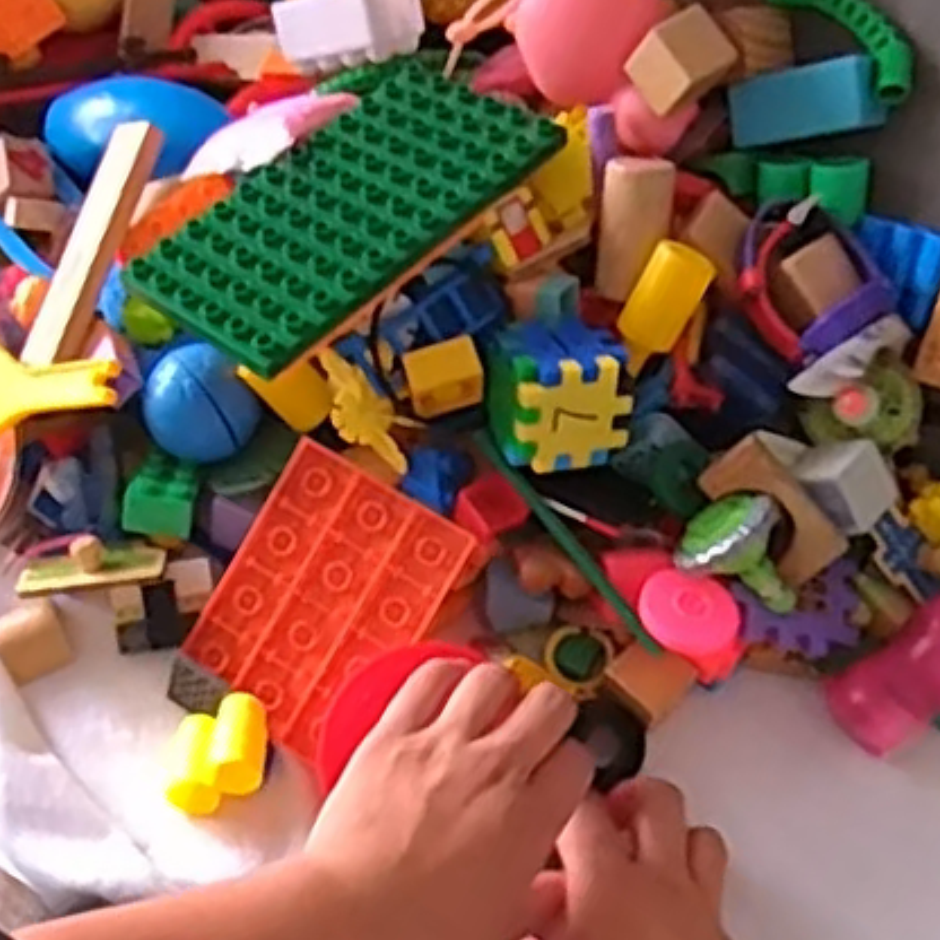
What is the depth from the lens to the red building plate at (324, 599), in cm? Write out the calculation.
Edges: (417, 500), (276, 746)
True size across the view ≈ 12.9 cm
Size in the image = √((417 - 276)² + (746 - 500)²) = 284 px
Focal length ≈ 1260 px
Depth = focal length × true size / size in the image = 1260 × 12.9 / 284 = 57.2 cm
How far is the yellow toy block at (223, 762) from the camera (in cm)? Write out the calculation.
Edges: (253, 695), (185, 815)
True size across the view ≈ 6.0 cm
Size in the image = √((253 - 185)² + (815 - 695)²) = 138 px
Depth = focal length × true size / size in the image = 1260 × 6.0 / 138 = 54.8 cm
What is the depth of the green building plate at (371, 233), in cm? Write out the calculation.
Edges: (192, 334), (473, 87)
True size across the view ≈ 16.6 cm
Size in the image = √((473 - 192)² + (334 - 87)²) = 374 px
Depth = focal length × true size / size in the image = 1260 × 16.6 / 374 = 55.9 cm
